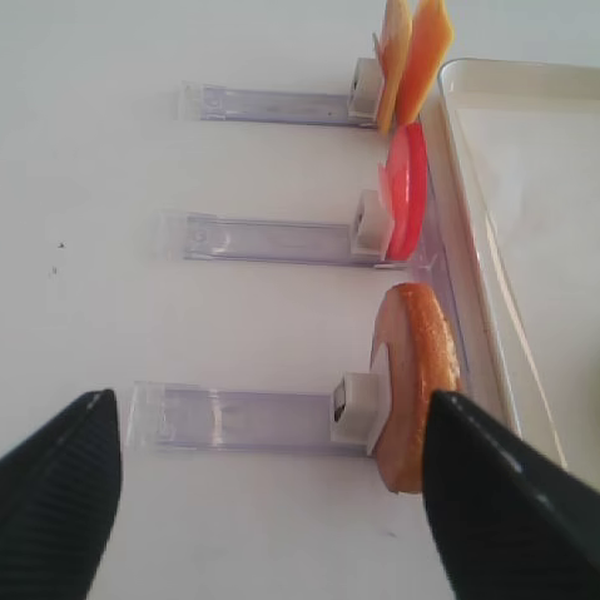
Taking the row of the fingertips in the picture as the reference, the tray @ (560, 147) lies above it.
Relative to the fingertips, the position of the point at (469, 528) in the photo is lower.
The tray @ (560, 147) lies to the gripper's right.
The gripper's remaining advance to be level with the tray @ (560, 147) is 37.2 centimeters.
